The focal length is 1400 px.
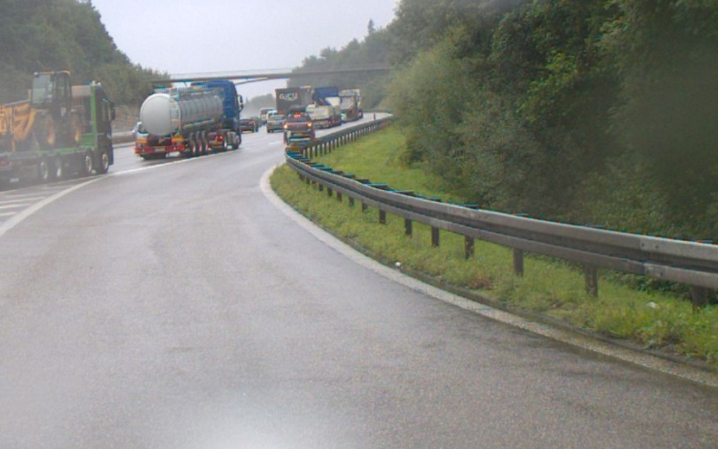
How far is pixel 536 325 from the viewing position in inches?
460

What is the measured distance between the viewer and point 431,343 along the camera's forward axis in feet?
35.4

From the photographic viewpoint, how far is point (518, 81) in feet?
108

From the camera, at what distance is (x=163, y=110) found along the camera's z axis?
6541 cm

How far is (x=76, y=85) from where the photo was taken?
50.0m

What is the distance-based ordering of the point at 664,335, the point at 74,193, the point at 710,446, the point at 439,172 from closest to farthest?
the point at 710,446 → the point at 664,335 → the point at 74,193 → the point at 439,172

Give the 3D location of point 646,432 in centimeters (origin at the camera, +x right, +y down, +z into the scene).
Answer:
(148, 102, 746)

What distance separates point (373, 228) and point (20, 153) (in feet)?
80.4

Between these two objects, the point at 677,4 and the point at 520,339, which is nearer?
the point at 520,339

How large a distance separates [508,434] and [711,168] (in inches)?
360

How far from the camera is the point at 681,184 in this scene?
15.9 metres

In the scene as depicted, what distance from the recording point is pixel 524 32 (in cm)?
2923

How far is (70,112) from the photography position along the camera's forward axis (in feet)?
157

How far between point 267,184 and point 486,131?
12117mm

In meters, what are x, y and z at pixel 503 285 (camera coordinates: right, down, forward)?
(1.39, 0.55, 13.74)

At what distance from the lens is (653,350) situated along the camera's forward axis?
33.9ft

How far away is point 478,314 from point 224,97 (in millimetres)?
63495

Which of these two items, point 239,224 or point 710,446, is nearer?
point 710,446

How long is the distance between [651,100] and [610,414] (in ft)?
25.3

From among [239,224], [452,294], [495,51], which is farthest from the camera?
[495,51]

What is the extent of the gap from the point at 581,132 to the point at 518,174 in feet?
9.28

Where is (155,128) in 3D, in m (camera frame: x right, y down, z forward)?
(-9.65, -4.33, 65.67)

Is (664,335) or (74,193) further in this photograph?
(74,193)
